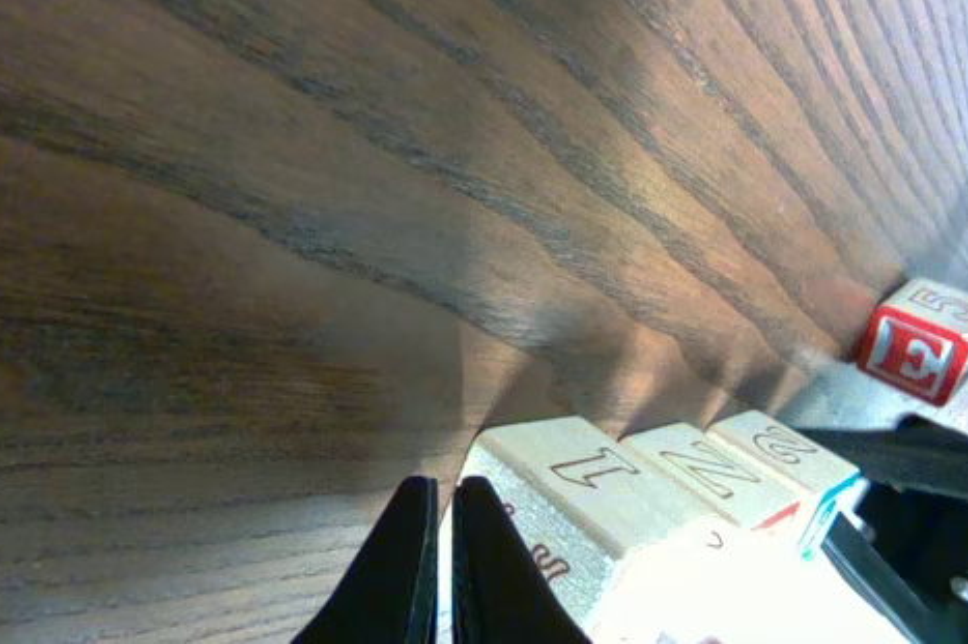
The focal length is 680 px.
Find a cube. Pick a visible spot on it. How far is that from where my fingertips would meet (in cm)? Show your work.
Where the fingertips would meet: pixel (434, 510), depth ≈ 9.5 cm
Cube: pixel (935, 324), depth ≈ 22.4 cm
Ahead = object depth − fingertip depth = 22.4 − 9.5 = 12.9 cm
Right of the fingertips ≈ 16.7 cm
Down from the fingertips ≈ -1.6 cm
Distance = √(ahead² + right² + down²) = √(12.9² + 16.7² + (-1.6)²) = 21.2 cm
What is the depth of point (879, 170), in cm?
18.9
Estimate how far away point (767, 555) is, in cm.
12.7
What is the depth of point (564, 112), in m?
0.095
